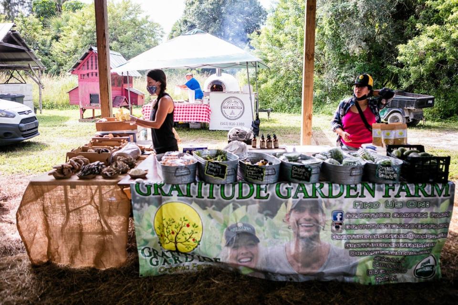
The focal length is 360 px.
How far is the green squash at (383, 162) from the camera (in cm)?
267.4
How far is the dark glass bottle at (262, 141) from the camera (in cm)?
419.9
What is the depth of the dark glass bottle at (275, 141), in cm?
423.8
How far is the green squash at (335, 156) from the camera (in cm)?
292.2
